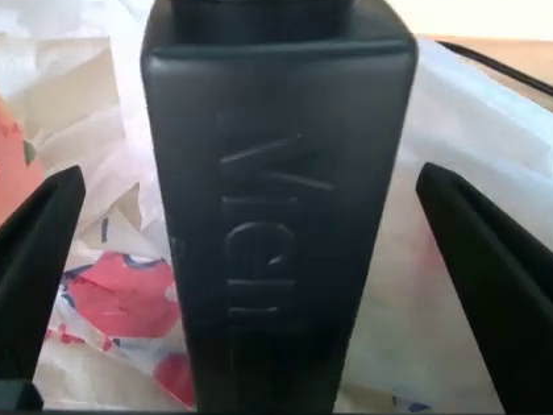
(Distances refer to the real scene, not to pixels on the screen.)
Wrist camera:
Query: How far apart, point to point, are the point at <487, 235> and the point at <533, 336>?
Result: about 2.2 cm
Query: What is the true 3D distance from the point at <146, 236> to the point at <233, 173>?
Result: about 11.8 cm
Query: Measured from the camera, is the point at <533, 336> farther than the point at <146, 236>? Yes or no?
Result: no
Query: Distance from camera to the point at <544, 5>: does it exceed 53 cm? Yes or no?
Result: no
